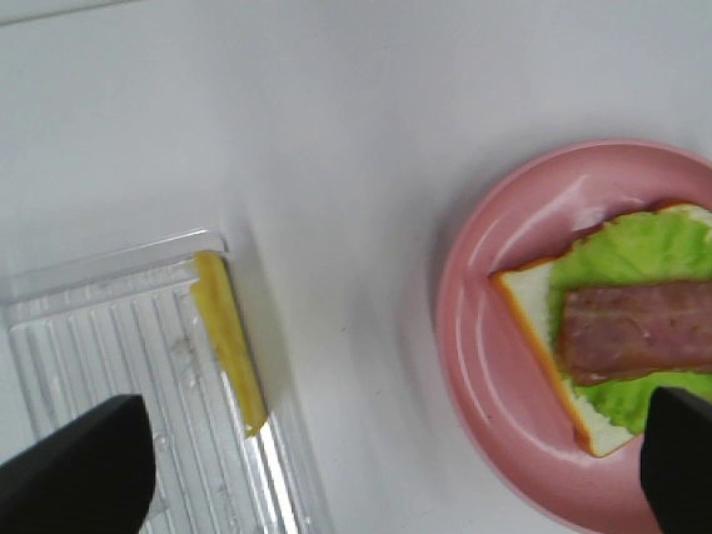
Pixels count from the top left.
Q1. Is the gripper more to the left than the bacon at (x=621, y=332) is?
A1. Yes

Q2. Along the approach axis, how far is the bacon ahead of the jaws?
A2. 7.2 inches

